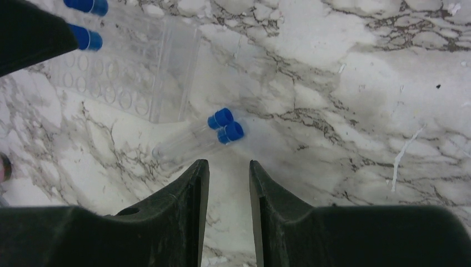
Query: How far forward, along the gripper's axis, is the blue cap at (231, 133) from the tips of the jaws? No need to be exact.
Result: Roughly 3 centimeters.
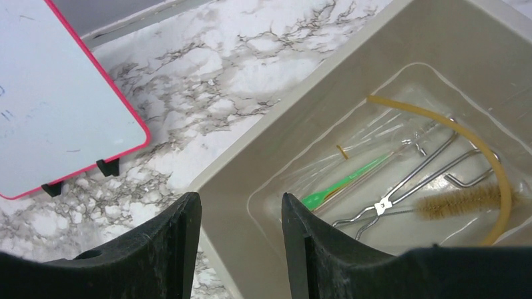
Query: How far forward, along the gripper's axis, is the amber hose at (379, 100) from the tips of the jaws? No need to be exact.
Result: Roughly 17 centimeters.
